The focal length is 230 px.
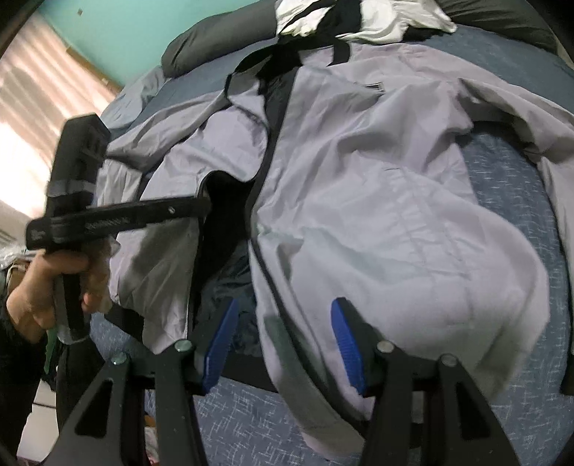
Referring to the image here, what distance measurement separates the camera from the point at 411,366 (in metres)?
0.061

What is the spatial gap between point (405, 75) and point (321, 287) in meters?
0.325

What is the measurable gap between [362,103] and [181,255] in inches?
10.67

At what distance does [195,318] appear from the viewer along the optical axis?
0.220 metres

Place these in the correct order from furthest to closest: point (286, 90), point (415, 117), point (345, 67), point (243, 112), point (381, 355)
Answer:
1. point (243, 112)
2. point (345, 67)
3. point (286, 90)
4. point (415, 117)
5. point (381, 355)

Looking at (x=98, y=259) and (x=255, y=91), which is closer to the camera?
(x=98, y=259)

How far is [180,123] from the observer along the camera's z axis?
1.269ft

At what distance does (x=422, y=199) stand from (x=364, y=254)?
65 mm

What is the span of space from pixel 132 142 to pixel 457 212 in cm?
53.7

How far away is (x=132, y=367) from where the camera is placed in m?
0.060

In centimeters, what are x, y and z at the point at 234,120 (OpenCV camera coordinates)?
(-8.8, -19.3, 34.7)

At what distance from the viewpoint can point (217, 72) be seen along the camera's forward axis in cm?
63.9

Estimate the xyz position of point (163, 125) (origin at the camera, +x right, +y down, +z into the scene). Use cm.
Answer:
(-25.5, -22.9, 38.6)

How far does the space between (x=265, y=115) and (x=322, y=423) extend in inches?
15.16

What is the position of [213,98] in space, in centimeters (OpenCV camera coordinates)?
(-15.2, -28.4, 39.8)

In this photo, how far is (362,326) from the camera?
90 millimetres

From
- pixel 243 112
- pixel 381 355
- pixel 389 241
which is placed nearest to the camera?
pixel 381 355

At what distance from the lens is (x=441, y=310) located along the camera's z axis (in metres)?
0.093

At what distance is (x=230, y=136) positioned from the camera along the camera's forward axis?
1.103 ft

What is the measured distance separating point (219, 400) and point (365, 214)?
21.8cm

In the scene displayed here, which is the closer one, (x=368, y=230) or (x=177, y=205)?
(x=368, y=230)

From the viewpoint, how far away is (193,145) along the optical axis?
371mm

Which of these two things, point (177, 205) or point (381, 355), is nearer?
point (381, 355)
